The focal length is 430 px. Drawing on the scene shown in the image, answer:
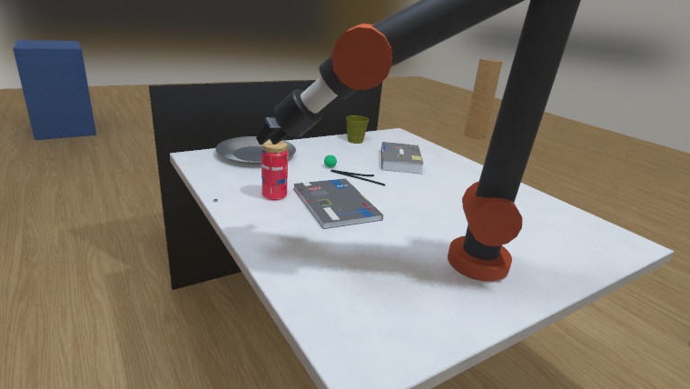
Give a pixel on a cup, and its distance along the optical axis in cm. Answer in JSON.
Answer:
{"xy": [356, 128], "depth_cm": 153.3}

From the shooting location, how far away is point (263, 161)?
3.458 feet

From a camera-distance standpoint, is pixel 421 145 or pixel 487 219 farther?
pixel 421 145

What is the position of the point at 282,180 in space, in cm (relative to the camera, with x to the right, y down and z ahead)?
(-15.7, -3.6, 107.5)

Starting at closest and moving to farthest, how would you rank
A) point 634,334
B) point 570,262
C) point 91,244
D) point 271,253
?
point 271,253, point 570,262, point 634,334, point 91,244

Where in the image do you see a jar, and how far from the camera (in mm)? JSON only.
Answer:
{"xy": [274, 170], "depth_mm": 1053}

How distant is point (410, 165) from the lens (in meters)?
1.334

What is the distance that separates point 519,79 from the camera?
71.3cm

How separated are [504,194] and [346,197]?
1.410 feet

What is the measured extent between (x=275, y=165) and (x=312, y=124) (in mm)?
300

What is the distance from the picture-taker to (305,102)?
0.755 m

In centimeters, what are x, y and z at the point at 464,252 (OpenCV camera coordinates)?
(24.3, 11.8, 87.1)

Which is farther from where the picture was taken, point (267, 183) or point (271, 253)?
point (267, 183)

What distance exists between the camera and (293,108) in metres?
0.752

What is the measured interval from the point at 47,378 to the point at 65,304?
14.26 inches

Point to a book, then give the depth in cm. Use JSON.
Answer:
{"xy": [337, 203], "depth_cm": 107.2}

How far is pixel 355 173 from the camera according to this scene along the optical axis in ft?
4.228

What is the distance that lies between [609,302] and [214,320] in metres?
1.681

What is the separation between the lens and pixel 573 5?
2.150 feet

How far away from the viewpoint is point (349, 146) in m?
1.528
